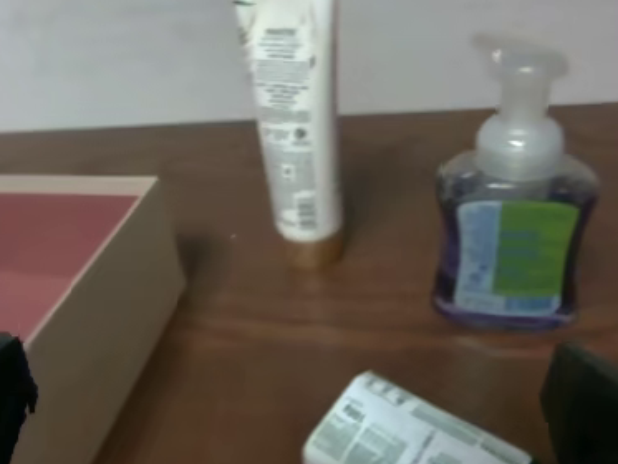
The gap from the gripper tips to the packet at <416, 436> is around 0.18 m.
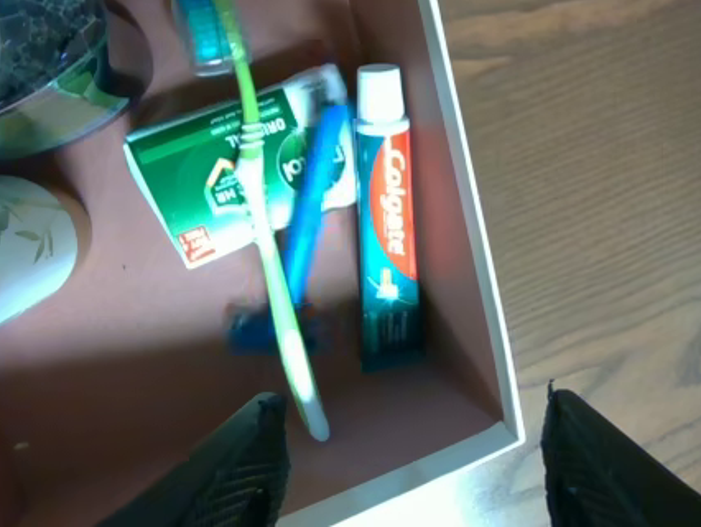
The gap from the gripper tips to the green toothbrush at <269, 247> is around 0.13 m.
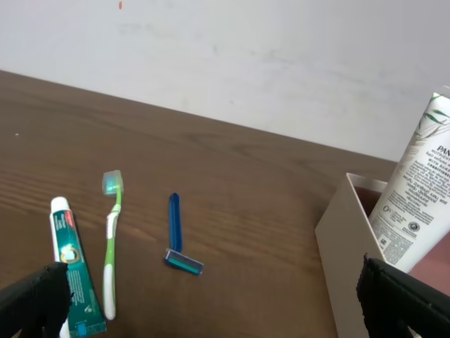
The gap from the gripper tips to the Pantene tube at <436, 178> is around 0.23 m.
